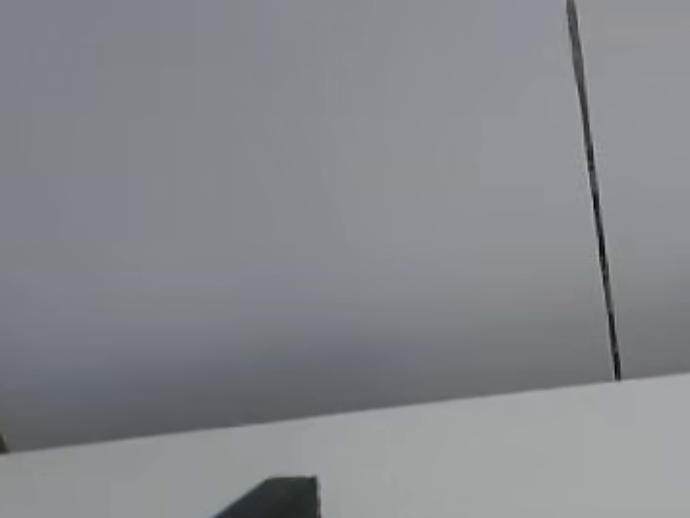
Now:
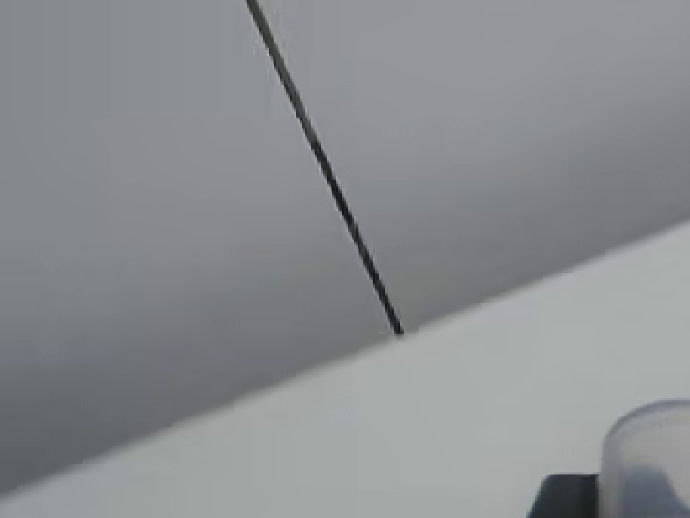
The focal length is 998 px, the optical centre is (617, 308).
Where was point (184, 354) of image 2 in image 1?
[468, 341]
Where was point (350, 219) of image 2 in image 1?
[610, 272]
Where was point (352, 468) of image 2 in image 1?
[576, 451]
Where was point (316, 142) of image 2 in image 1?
[602, 211]
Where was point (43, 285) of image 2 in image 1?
[394, 269]
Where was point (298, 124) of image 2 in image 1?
[594, 197]
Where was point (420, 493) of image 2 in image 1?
[621, 480]
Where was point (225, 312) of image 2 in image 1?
[504, 318]
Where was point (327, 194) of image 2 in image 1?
[599, 250]
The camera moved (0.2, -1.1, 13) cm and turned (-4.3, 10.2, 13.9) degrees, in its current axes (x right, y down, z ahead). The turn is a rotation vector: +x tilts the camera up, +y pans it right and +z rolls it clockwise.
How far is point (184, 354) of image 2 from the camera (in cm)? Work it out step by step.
In image 1: (468, 341)
Lens distortion: small
Without the rotation = (468, 341) rotated by (4.3, -10.2, -13.9) degrees = (285, 325)
Shift in x = 285 - 184 = 101 px
Pixels from centre = 285 - 617 = -332 px
Depth = (focal length * move right - pixels from centre * move ahead) / shift = (998 * 0.2 - (-332) * 13) / 101 = (199.6 - (-4316)) / 101 = 4515.6 / 101 = 44.7 cm
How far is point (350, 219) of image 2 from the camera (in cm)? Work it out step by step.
In image 1: (610, 272)
Lens distortion: small
Without the rotation = (610, 272) rotated by (4.3, -10.2, -13.9) degrees = (413, 221)
Shift in x = 413 - 350 = 63 px
Pixels from centre = 413 - 617 = -204 px
Depth = (focal length * move right - pixels from centre * move ahead) / shift = (998 * 0.2 - (-204) * 13) / 63 = (199.6 - (-2652)) / 63 = 2851.6 / 63 = 45.3 cm
